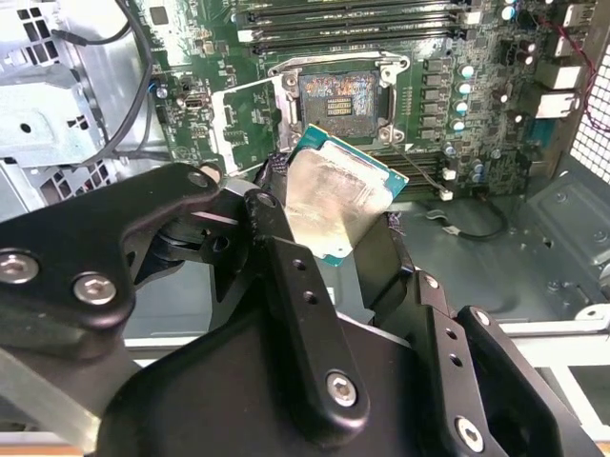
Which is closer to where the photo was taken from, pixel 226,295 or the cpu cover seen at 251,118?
pixel 226,295
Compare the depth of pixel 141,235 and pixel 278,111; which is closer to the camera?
pixel 141,235
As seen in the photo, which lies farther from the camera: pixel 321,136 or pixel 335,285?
pixel 335,285
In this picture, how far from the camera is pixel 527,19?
9.7 inches
